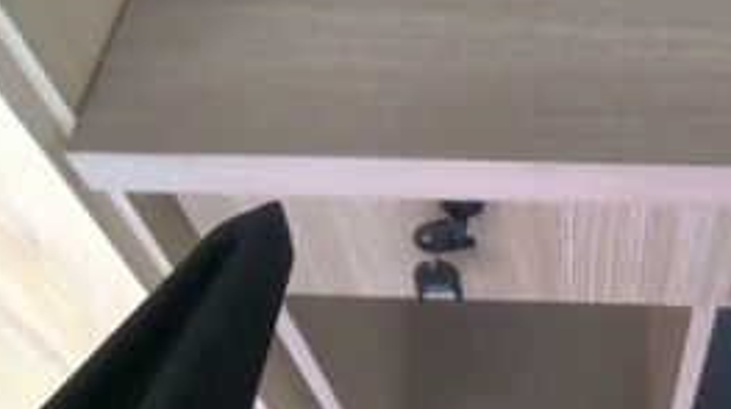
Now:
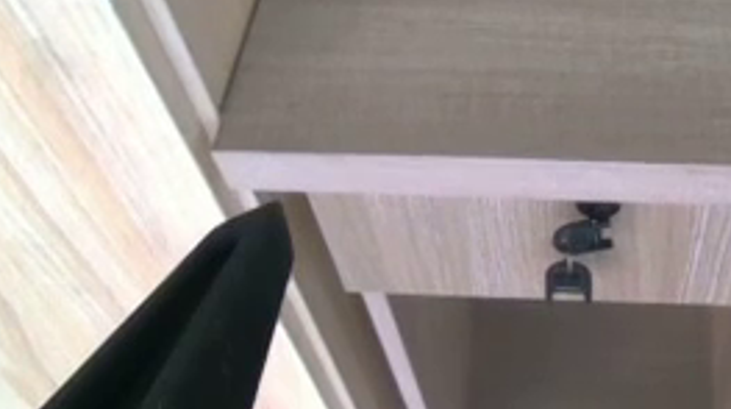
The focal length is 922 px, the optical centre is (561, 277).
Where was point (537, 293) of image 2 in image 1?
[411, 292]
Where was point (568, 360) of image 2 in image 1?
[506, 360]
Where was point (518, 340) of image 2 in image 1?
[445, 340]
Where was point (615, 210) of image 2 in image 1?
[478, 208]
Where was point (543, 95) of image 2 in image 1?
[399, 95]
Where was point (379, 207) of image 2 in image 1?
[248, 207]
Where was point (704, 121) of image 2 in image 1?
[557, 118]
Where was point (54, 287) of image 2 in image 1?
out of view
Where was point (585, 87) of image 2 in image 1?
[442, 86]
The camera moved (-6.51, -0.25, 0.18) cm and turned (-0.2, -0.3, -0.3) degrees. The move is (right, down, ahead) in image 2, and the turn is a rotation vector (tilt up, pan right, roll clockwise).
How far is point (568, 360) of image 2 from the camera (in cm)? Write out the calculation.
In image 1: (506, 360)
Lens distortion: small
With the camera's turn undone = (506, 360) rotated by (0.2, 0.3, 0.3) degrees = (510, 356)
Parallax in x = 510 − 568 = -58 px
Pixels from centre = 510 − 561 = -51 px
Depth = (focal length × move right − pixels from centre × move ahead) / parallax = (922 × (-6.51) − (-51) × 0.18) / (-58) = (-6002.22 − (-9.18)) / (-58) = -5993.04 / (-58) = 103.3 cm
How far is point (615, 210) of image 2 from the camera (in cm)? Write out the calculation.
In image 1: (478, 208)
Lens distortion: small
With the camera's turn undone = (478, 208) rotated by (0.2, 0.3, 0.3) degrees = (483, 204)
Parallax in x = 483 − 615 = -132 px
Pixels from centre = 483 − 561 = -78 px
Depth = (focal length × move right − pixels from centre × move ahead) / parallax = (922 × (-6.51) − (-78) × 0.18) / (-132) = (-6002.22 − (-14.04)) / (-132) = -5988.18 / (-132) = 45.4 cm
